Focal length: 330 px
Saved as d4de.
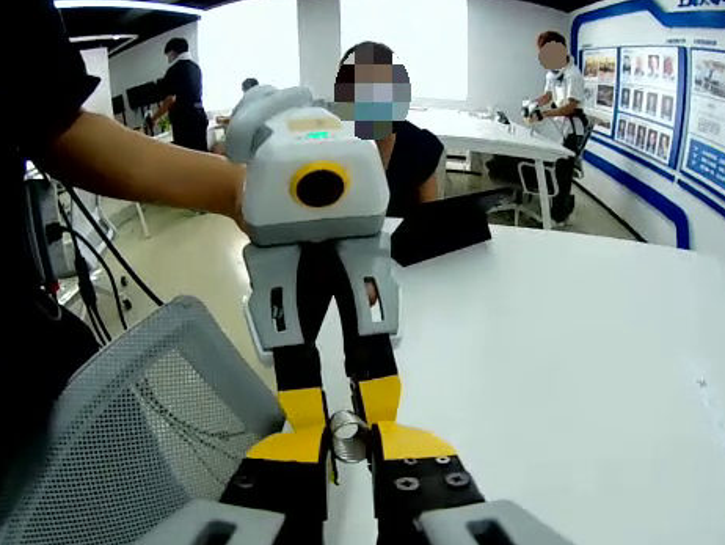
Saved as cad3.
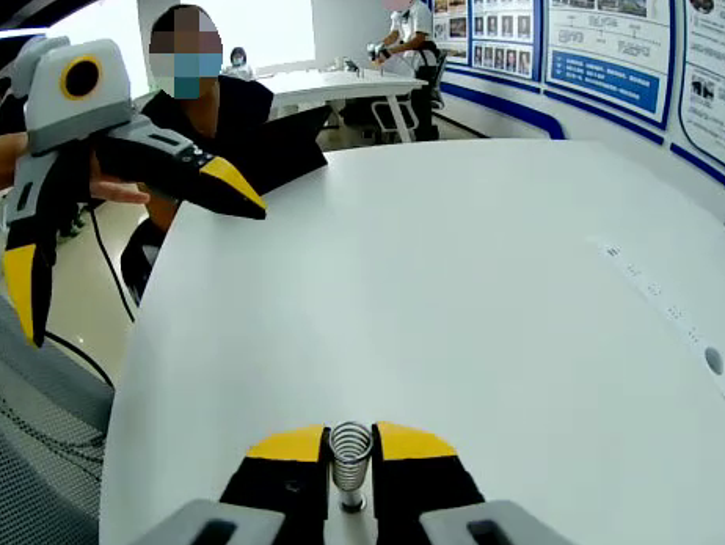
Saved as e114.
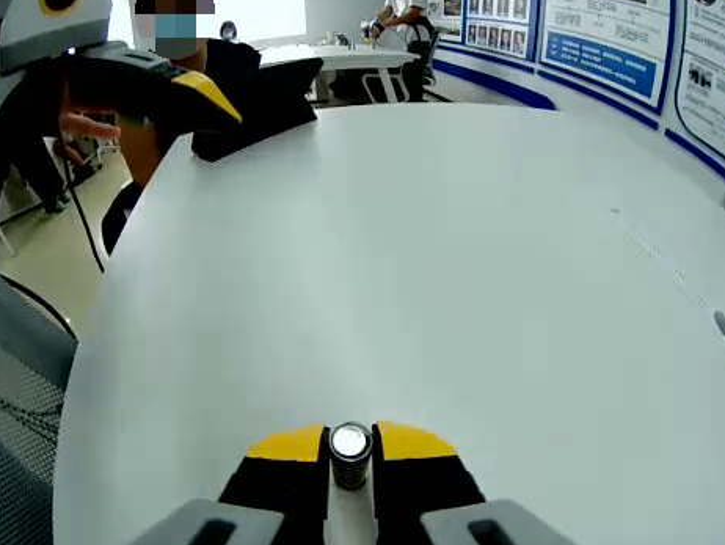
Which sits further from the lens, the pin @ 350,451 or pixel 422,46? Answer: Pixel 422,46.
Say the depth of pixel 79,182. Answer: 2.49 metres.
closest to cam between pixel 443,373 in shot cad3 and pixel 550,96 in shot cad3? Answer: Pixel 443,373 in shot cad3.
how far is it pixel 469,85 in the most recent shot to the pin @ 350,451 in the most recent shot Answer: 3.78 metres.
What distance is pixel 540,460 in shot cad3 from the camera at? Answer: 0.18 metres.
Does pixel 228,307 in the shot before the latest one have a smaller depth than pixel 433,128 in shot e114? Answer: Yes.
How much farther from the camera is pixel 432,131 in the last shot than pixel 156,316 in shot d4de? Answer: 0.27 metres.
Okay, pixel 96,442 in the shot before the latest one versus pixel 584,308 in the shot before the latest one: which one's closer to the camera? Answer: Pixel 96,442 in the shot before the latest one.
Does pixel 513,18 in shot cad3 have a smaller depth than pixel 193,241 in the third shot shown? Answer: No.
